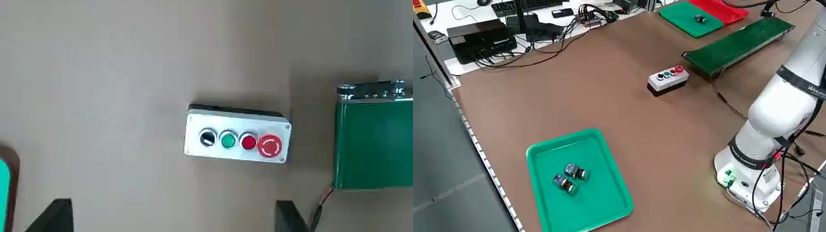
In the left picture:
The approach depth from the fingertips to the control box at pixel (237, 135) is about three hundred ninety-seven millimetres.
To reach the control box at pixel (237, 135), the hand has to go right.
